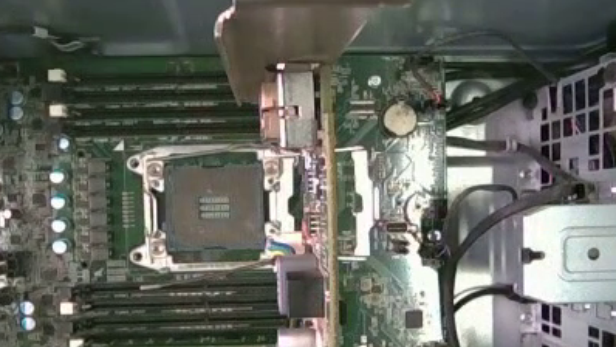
Grasp planning: width of the CPU socket at pixel (214, 199)? [cm] Digits only.
8.5
